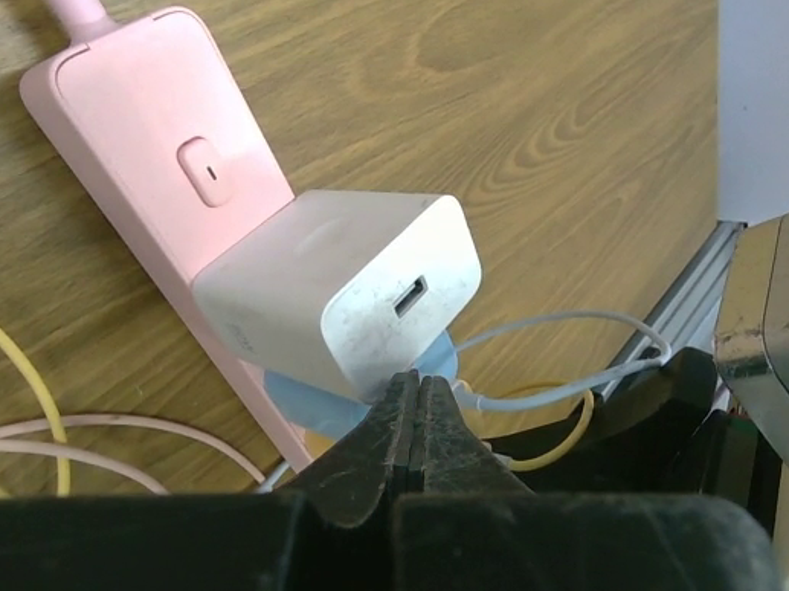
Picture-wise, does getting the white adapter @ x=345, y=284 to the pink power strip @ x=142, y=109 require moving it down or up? up
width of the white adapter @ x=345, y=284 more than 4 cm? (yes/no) yes
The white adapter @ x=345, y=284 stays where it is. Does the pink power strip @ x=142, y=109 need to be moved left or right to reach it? right
